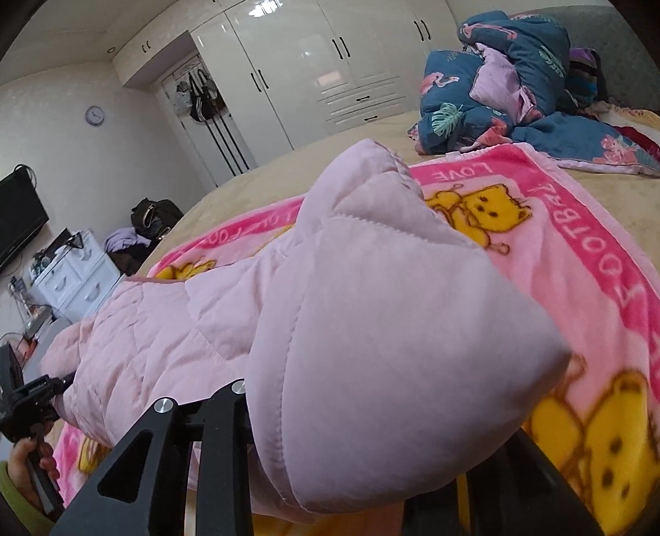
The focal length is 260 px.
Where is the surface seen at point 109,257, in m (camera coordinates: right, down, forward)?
(-1.443, -0.081, 1.262)

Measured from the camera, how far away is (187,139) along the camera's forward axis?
271.1 cm

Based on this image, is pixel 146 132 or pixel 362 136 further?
pixel 146 132

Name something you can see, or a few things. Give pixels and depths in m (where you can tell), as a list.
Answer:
- TV (10, 223)
- blanket (585, 257)
- crumpled teal flamingo-print duvet (500, 91): 0.484 m
- dark bag (154, 215): 1.864 m
- jacket (372, 334)

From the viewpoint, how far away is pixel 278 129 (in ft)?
7.263

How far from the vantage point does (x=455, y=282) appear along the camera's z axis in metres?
0.067

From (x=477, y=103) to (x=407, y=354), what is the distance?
0.756 m

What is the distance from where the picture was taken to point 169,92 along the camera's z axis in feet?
7.460

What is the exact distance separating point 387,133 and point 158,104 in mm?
3146

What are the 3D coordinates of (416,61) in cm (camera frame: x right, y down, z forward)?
(79.8, -190.3, 175.8)

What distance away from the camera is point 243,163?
9.779 ft

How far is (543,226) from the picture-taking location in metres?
0.249

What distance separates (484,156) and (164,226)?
2184 millimetres

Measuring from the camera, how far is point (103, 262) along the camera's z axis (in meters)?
1.206

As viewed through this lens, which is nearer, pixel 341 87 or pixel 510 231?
pixel 510 231

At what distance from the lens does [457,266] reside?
70 millimetres

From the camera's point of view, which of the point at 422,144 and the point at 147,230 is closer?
the point at 422,144

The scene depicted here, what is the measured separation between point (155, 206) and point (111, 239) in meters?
0.597
